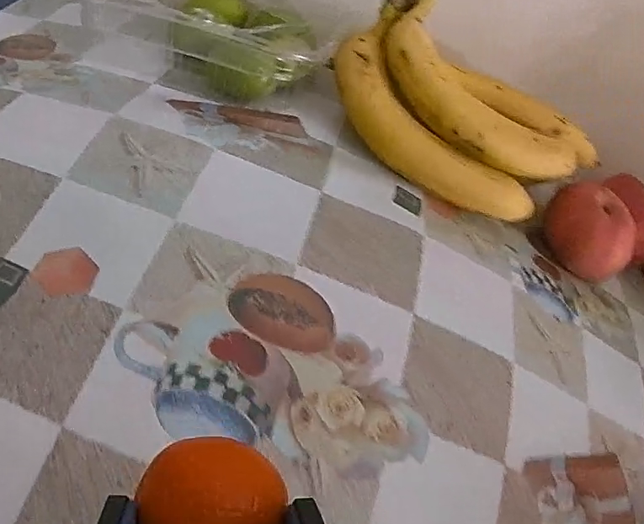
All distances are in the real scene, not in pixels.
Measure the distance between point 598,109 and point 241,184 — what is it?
0.351m

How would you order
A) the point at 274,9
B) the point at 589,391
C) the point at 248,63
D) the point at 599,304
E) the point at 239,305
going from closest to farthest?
the point at 239,305 < the point at 589,391 < the point at 248,63 < the point at 599,304 < the point at 274,9

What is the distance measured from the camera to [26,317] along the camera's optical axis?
20.1 cm

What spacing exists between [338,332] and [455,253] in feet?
0.361

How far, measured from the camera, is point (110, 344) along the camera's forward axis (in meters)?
0.207

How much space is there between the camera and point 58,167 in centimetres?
25.8

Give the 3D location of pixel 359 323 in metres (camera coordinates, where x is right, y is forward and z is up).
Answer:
(0.019, 0.259, -0.030)

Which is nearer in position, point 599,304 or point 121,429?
point 121,429

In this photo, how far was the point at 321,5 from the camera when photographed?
16.22 inches

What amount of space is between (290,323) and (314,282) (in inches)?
1.16

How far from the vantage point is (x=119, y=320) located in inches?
8.49

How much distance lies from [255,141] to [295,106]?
66 millimetres

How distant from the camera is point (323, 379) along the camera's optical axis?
23.3cm

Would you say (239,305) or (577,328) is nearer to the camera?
(239,305)

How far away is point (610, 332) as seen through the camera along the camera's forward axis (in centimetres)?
34.5

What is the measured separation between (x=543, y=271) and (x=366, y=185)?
0.463 feet

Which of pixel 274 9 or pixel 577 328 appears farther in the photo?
pixel 274 9

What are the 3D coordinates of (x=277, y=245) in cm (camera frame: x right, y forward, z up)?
(-2.3, 27.3, 0.9)

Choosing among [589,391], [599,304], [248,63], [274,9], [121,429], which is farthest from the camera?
[274,9]

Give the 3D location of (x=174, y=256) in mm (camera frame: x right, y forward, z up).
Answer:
(-72, 248, 4)

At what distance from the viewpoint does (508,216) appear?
0.351 m

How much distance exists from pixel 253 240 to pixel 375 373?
0.303 feet

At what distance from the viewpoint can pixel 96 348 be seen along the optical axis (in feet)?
0.667
